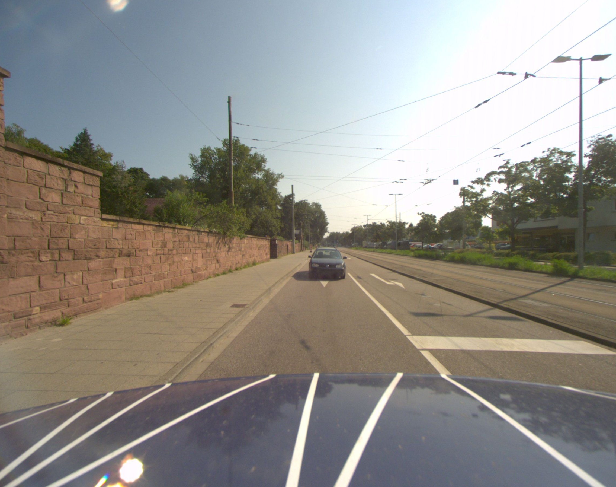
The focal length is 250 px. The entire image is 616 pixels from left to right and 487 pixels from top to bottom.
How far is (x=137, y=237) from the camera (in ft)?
20.9

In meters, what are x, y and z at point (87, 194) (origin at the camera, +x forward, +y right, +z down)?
(5.00, -4.29, -0.95)

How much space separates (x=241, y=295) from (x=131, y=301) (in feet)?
8.78

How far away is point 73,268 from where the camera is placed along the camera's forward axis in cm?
469

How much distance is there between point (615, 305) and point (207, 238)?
42.9 ft

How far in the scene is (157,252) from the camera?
7.06 m

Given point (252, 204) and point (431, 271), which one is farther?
point (252, 204)

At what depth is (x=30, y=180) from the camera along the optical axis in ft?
13.4

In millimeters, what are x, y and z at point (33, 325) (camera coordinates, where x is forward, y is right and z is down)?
(4069, -4365, 1302)

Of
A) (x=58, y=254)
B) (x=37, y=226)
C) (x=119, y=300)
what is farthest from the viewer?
(x=119, y=300)

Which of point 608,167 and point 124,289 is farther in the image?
point 608,167

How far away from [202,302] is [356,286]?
6.16 metres

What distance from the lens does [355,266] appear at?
19699mm

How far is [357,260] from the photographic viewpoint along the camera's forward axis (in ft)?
93.2

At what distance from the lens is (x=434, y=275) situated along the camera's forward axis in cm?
1343

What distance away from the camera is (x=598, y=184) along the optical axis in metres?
20.0

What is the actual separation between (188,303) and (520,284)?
12.6 meters

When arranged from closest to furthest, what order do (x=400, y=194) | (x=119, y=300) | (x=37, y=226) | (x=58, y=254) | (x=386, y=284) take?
(x=37, y=226) → (x=58, y=254) → (x=119, y=300) → (x=386, y=284) → (x=400, y=194)

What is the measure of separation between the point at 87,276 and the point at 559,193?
105 feet

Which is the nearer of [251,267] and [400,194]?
[251,267]

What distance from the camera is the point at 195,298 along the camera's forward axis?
7.01 metres

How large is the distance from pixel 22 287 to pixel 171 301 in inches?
119

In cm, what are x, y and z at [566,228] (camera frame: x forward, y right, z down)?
(2799, 3053, -174)
